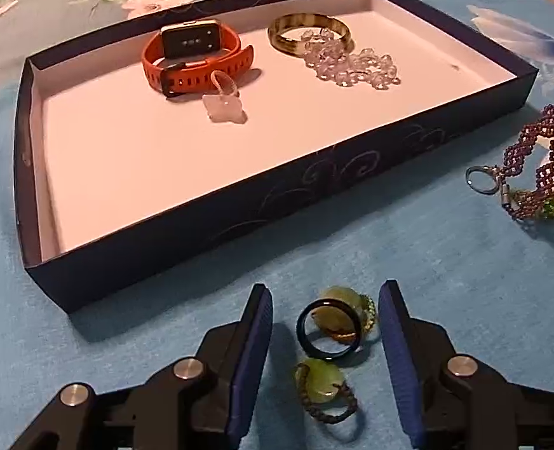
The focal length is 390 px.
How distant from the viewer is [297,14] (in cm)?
28.0

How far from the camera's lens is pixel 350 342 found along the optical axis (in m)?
0.13

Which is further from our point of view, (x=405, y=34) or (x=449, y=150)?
(x=405, y=34)

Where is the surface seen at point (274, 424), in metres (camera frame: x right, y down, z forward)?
(-0.003, 0.065, 0.116)

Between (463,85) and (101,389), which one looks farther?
(463,85)

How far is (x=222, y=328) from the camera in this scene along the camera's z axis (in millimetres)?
99

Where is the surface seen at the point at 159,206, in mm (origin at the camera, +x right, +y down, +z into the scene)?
(-54, -8, 172)

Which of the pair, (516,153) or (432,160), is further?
(432,160)

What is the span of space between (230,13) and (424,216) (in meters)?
0.21

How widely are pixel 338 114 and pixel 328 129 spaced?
16 millimetres

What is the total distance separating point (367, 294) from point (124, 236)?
9.1 centimetres

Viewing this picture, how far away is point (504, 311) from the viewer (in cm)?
13.7

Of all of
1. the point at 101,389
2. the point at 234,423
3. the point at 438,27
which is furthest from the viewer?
the point at 438,27

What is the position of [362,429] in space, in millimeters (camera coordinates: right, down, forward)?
(26, 67, 114)

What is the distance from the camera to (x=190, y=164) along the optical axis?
0.616 ft

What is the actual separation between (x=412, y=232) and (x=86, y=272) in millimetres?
132

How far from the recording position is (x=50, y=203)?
0.566ft

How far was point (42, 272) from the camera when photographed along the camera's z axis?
4.60 inches

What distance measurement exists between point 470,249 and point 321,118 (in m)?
0.11

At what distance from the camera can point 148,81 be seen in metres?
0.23

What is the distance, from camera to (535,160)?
191 millimetres

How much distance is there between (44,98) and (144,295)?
0.588ft

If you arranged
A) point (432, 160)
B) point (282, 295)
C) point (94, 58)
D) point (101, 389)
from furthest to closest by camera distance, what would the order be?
1. point (94, 58)
2. point (432, 160)
3. point (282, 295)
4. point (101, 389)
